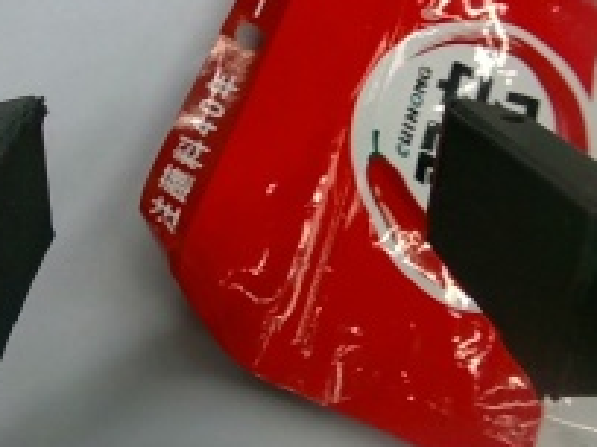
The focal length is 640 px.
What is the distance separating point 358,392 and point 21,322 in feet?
0.24

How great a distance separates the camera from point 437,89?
0.18m

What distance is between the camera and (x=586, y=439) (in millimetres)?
150

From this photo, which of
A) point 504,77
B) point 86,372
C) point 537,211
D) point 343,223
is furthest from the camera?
point 504,77

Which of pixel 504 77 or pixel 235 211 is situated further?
pixel 504 77

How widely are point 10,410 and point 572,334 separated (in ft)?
0.34

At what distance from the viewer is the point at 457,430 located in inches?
5.65

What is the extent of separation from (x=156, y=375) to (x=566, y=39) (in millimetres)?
148

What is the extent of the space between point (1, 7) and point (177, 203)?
0.08 m

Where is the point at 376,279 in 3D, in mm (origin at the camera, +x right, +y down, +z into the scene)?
(17, 12, 151)

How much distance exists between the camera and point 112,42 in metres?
0.16

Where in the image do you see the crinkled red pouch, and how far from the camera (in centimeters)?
(402, 185), 16.4 centimeters

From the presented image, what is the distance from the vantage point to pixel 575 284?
82 mm

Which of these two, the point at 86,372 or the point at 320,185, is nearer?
the point at 86,372

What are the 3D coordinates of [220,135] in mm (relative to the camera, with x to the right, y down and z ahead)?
(-18, -21, 146)

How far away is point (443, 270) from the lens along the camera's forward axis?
0.16 metres

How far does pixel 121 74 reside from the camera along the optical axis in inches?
6.35

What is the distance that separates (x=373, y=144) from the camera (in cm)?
16.5
